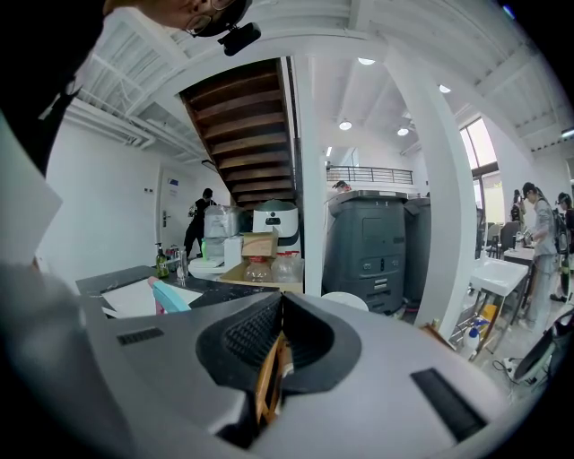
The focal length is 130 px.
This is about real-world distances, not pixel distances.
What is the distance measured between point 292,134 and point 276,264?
2.178 meters

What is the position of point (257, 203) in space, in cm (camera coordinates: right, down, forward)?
(-59.8, -49.0, 269.8)

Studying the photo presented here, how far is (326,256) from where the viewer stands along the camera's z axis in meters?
1.036

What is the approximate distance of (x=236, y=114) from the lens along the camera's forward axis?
135.6 cm

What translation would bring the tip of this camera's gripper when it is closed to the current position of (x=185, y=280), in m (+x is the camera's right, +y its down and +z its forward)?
(-0.512, 0.218, 0.461)

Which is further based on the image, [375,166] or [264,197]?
[375,166]

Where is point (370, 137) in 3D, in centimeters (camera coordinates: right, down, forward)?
(409.3, -438.5, 529.3)

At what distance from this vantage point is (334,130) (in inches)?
213.58

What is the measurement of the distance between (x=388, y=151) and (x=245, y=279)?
8.015 m

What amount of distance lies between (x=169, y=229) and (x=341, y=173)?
6.856 m

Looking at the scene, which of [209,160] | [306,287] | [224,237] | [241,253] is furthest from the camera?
[209,160]

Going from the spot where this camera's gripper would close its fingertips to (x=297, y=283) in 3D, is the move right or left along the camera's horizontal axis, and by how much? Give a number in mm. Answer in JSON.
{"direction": "right", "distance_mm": 67}

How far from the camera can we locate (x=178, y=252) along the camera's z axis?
1.873ft

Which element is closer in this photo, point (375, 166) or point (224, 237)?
point (224, 237)

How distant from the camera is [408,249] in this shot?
87.2cm

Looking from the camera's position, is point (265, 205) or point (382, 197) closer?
point (382, 197)

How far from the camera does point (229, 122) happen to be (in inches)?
57.83

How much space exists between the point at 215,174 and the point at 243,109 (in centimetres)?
273.6

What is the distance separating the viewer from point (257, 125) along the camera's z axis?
57.33 inches

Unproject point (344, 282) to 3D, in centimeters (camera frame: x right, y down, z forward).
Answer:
(38.6, 37.4, 82.9)

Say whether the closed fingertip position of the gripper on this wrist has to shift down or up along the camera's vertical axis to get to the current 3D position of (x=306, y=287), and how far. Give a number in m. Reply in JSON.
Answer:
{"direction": "down", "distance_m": 0.300}

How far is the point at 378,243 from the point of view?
783mm

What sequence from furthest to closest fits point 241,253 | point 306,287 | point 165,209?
point 165,209
point 241,253
point 306,287

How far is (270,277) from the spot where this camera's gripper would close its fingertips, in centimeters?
107.5

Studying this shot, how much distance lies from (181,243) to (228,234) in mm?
1808

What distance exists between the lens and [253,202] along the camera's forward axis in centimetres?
267.4

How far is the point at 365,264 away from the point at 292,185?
5.871 feet
